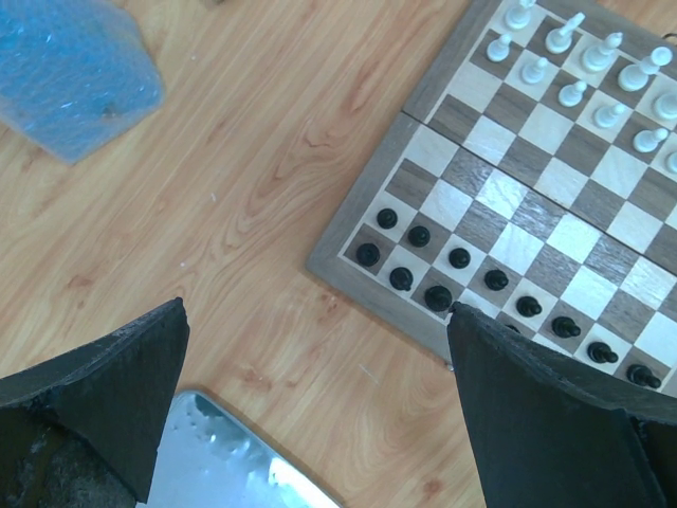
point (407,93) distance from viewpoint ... 38.3 cm
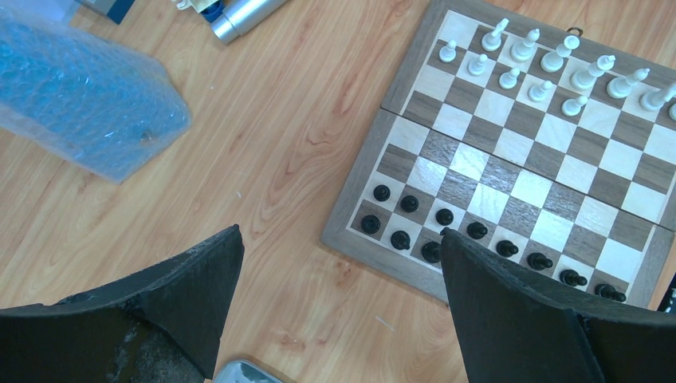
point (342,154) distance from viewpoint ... 36.3 cm
